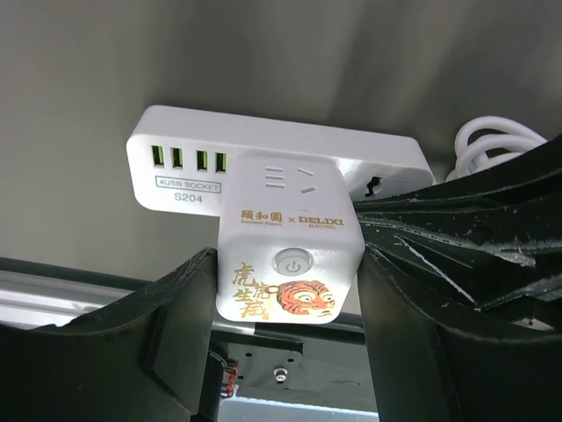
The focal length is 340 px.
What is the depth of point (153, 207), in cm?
19.3
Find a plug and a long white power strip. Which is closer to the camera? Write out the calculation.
Plug: pixel (291, 245), depth ≈ 12.8 cm
Long white power strip: pixel (182, 149), depth ≈ 17.2 cm
Depths: 12.8 < 17.2
Closer: plug
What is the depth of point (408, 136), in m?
0.203
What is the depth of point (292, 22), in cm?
16.7
